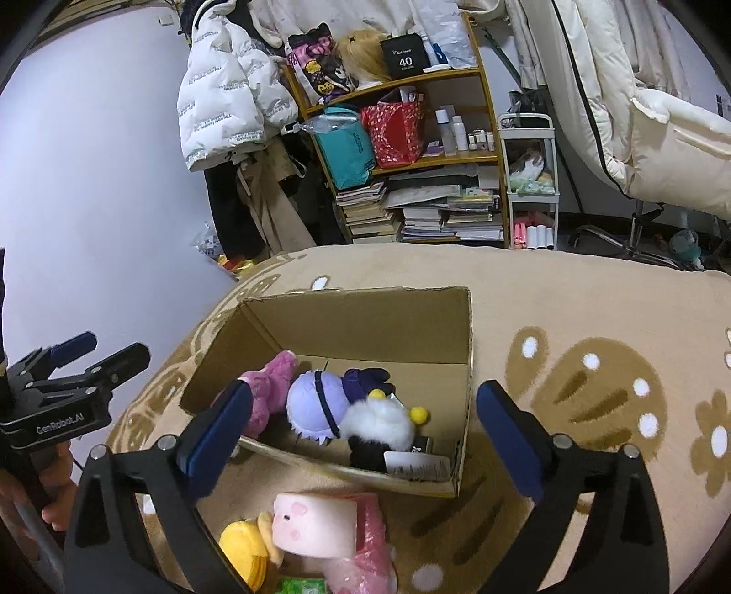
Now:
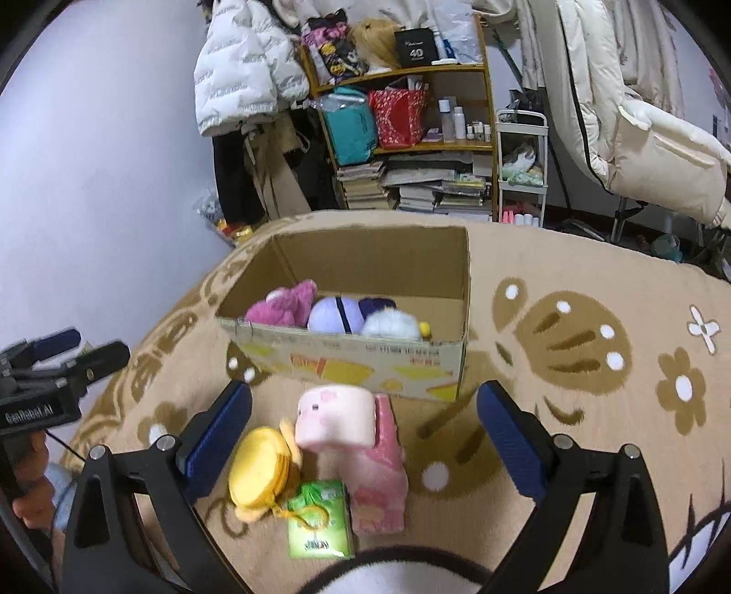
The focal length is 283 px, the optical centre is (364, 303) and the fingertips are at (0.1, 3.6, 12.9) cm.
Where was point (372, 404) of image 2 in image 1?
[351, 514]
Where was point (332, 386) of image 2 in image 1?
[304, 498]
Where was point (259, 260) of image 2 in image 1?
[227, 331]
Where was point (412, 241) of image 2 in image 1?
[400, 305]
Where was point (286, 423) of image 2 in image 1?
[264, 520]
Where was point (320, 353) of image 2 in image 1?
[295, 460]
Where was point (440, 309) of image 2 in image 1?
[440, 384]
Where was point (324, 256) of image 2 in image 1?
[301, 322]
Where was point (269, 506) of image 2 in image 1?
out of view
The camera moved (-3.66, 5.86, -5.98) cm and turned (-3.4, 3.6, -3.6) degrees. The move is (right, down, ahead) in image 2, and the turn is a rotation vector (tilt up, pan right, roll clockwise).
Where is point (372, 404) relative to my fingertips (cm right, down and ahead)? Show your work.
Same point in image 1: (351, 514)
Lens distortion: too large to triangulate
Estimated depth ≈ 23.4 cm
Right of the camera ≈ 0.7 cm
Down from the camera ≈ 8.8 cm
From the fingertips = (right, down, depth) − fingertips = (0.7, 8.8, 23.4) − (0.1, 3.6, 12.9) = (0.6, 5.2, 10.5) cm
Is that point where the fingertips would close? no
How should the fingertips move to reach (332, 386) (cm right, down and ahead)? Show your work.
Same point in image 1: (304, 498)
Lens distortion: too large to triangulate
Estimated depth ≈ 23.3 cm
Right of the camera ≈ -2.7 cm
Down from the camera ≈ 7.1 cm
From the fingertips = (right, down, depth) − fingertips = (-2.7, 7.1, 23.3) − (0.1, 3.6, 12.9) = (-2.8, 3.5, 10.4) cm
Is that point where the fingertips would close? no
